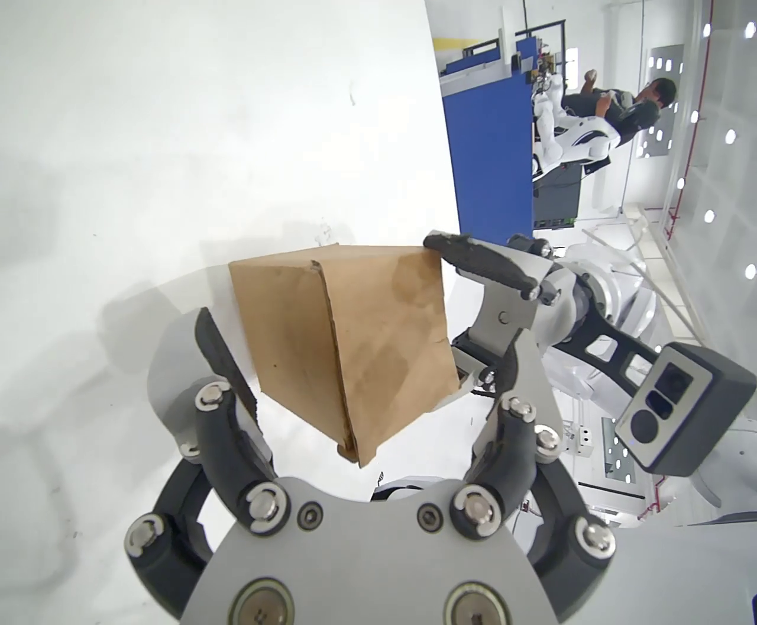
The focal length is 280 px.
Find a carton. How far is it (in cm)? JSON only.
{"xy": [355, 348], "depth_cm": 11.5}
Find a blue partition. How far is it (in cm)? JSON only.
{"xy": [492, 129], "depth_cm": 85.8}
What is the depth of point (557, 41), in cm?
268.7
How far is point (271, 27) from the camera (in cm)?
17.2
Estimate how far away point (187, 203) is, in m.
0.141
